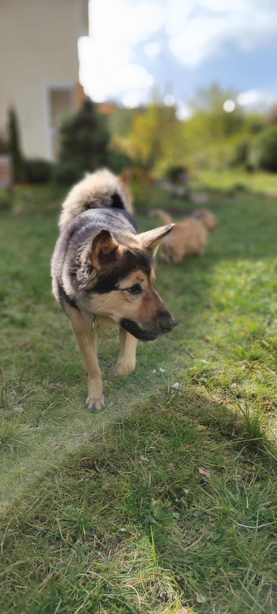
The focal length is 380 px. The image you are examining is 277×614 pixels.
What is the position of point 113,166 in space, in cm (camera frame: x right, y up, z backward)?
(-72, 408, -1088)

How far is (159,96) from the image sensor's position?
17250mm

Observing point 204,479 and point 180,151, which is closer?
point 204,479

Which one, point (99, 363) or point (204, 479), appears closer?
point (204, 479)

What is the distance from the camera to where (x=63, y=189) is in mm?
11227

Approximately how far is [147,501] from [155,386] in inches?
40.4

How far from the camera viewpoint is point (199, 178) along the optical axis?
18.1 meters

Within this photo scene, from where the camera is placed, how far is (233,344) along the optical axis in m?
3.48

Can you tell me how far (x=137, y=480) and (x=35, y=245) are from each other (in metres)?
5.66

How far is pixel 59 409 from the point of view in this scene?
2.82 meters

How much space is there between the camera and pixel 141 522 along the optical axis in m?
2.00

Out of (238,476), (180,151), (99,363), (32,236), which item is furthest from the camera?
(180,151)

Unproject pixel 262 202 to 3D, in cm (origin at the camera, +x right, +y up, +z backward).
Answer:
(389, 328, -1176)

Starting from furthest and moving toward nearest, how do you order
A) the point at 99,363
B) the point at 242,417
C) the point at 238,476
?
the point at 99,363
the point at 242,417
the point at 238,476

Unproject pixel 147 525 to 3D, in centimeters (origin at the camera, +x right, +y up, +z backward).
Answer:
(5, -116, -198)

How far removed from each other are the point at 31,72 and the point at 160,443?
16.8 m

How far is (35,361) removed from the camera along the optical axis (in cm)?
345

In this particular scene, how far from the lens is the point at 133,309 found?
2312 mm

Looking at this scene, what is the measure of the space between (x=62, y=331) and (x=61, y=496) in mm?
2118

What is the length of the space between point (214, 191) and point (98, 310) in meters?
13.3

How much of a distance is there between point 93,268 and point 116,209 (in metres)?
1.29

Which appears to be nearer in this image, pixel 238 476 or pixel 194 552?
pixel 194 552

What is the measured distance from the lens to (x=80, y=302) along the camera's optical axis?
7.95 feet
